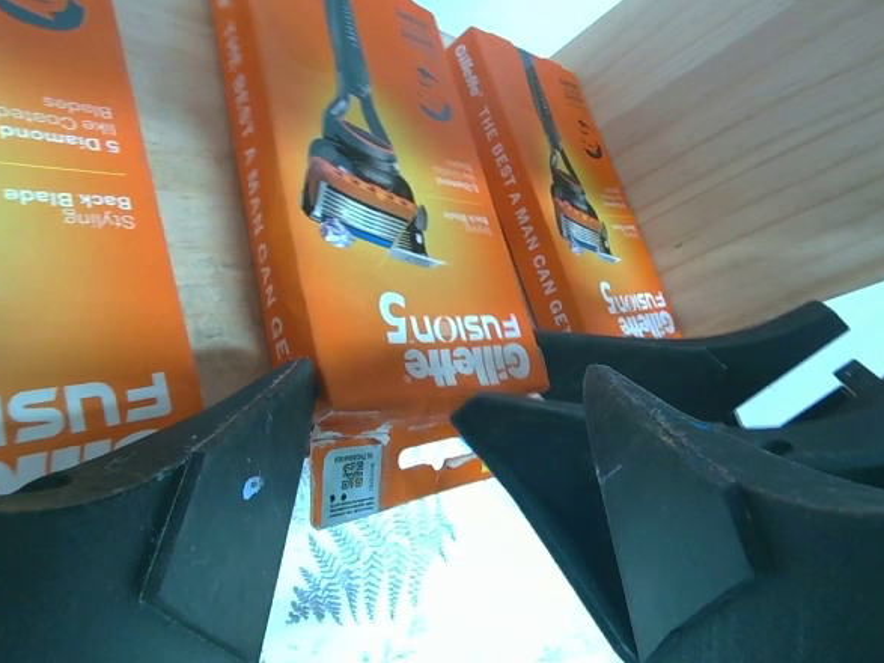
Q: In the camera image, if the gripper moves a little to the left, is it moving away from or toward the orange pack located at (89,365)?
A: Toward.
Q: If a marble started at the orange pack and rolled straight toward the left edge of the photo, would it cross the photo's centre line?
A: No.
